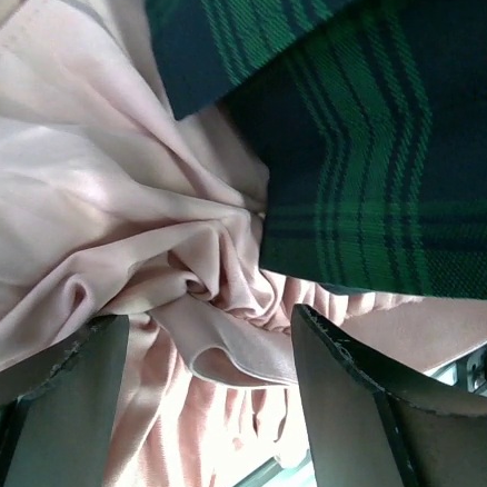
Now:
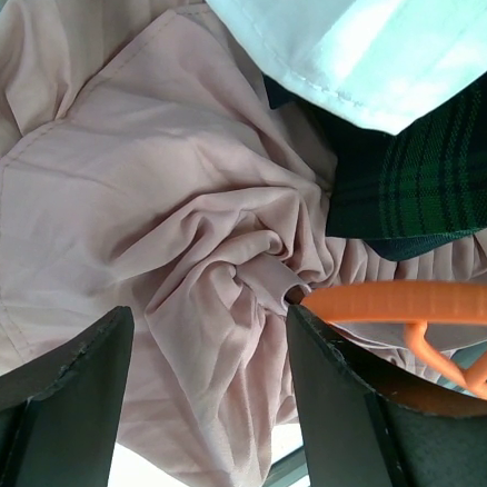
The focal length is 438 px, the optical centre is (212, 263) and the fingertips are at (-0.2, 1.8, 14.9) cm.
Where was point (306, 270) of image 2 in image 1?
[237, 308]
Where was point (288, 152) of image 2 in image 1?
[203, 175]
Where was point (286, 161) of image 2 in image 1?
[201, 186]
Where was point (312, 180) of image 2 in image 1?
[238, 204]
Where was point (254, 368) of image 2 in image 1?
[185, 421]
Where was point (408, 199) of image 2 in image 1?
[349, 244]
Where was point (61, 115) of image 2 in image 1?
out of view
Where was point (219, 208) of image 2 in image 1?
[104, 264]
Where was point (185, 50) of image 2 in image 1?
[65, 44]
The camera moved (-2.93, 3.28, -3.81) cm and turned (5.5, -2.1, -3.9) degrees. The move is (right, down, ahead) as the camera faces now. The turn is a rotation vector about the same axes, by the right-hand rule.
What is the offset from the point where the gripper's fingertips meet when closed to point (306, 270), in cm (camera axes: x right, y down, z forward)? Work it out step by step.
In image 1: (237, 308)
Lens distortion: small
Without the rotation = (237, 308) rotated by (-5.5, 2.1, 3.9) degrees = (249, 353)
Shift in y = 353 - 270 = 83 px
Pixels from centre = 353 - 263 = 90 px
Depth = (focal length × move down - pixels from centre × move ahead) / shift = (438 × 3.28 - 90 × (-3.81)) / 83 = (1436.64 - (-342.9)) / 83 = 1779.54 / 83 = 21.4 cm
Right of the camera = (x - centre x) × depth / focal length = (306 - 212) × 21.4 / 438 = 4.6 cm
Down from the camera = (y - centre y) × depth / focal length = (270 - 263) × 21.4 / 438 = 0.3 cm
From the fingertips = (right, down, depth) - fingertips = (4.6, 0.3, 21.4) - (-0.2, 1.8, 14.9) = (4.8, -1.5, 6.5) cm
Is that point where the fingertips would close? no
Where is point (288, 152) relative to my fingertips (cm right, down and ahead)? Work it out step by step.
In image 1: (203, 175)
Lens distortion: small
Without the rotation = (203, 175) rotated by (-5.5, 2.1, 3.9) degrees = (224, 218)
Shift in y = 218 - 152 = 66 px
Pixels from centre = 218 - 263 = -45 px
Depth = (focal length × move down - pixels from centre × move ahead) / shift = (438 × 3.28 - (-45) × (-3.81)) / 66 = (1436.64 - 171.45) / 66 = 1265.19 / 66 = 19.2 cm
Right of the camera = (x - centre x) × depth / focal length = (288 - 212) × 19.2 / 438 = 3.3 cm
Down from the camera = (y - centre y) × depth / focal length = (152 - 263) × 19.2 / 438 = -4.9 cm
From the fingertips = (right, down, depth) - fingertips = (3.3, -4.9, 19.2) - (-0.2, 1.8, 14.9) = (3.5, -6.7, 4.3) cm
Is that point where the fingertips would close? no
